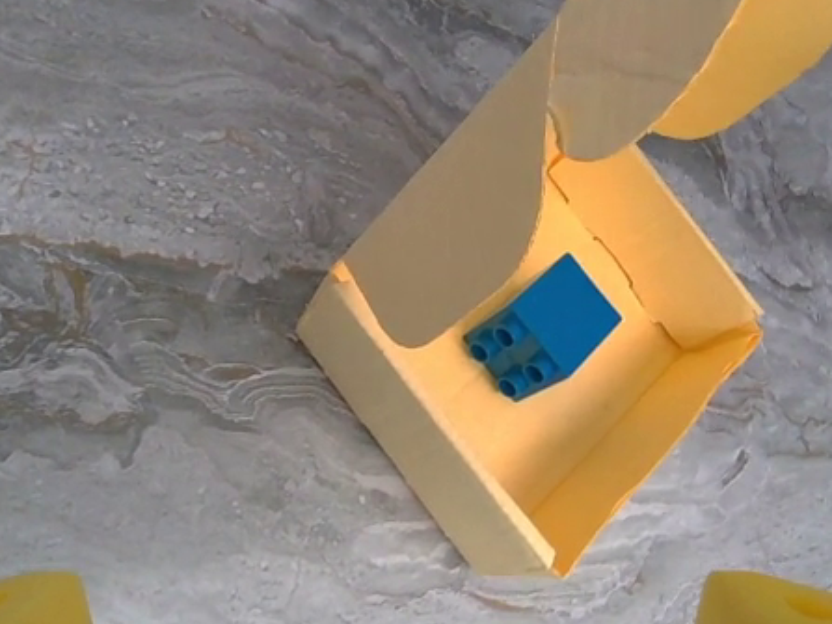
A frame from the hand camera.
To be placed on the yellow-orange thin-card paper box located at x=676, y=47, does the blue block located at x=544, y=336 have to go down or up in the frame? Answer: up
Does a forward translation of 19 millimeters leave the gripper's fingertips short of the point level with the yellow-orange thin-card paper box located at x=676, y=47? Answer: yes
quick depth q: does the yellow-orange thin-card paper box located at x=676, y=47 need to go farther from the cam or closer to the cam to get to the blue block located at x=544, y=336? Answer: farther
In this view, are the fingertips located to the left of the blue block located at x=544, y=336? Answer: yes
